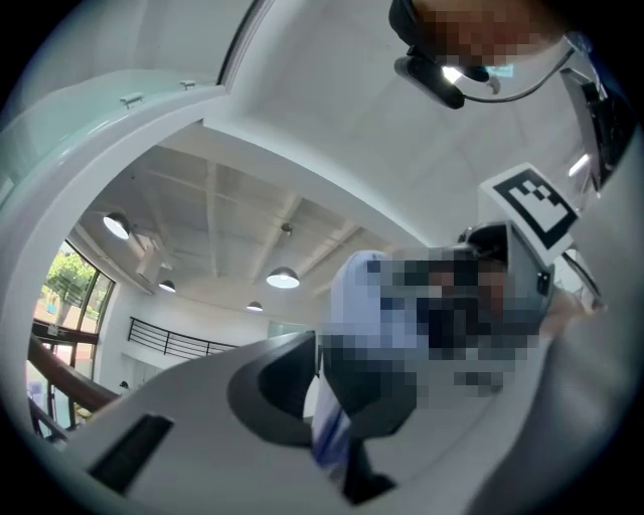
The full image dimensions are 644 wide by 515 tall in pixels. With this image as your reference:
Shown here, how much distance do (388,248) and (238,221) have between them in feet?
13.56

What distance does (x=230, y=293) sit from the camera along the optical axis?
18.515 ft

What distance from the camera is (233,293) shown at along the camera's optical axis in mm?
5717

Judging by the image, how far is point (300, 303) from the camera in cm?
744.8

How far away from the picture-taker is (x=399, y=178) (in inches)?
97.15

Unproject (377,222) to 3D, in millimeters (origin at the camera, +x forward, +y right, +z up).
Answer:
(1253, 474, 312)

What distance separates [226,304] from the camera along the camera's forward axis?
5411 mm

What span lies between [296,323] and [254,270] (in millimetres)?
3470

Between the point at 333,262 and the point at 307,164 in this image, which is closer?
the point at 307,164

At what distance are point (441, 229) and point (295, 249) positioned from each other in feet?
13.73

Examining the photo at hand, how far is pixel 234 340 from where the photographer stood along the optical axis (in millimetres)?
5101

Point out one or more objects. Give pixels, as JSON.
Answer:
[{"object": "garment", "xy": [350, 301]}]

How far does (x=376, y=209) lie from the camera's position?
1141 millimetres

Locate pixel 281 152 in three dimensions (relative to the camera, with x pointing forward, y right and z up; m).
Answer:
(0.809, -0.259, 0.660)

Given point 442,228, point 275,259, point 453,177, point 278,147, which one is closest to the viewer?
point 278,147

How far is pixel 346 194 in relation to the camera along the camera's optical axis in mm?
1027

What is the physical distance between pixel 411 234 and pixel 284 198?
239.3 cm

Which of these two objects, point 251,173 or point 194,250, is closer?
point 251,173
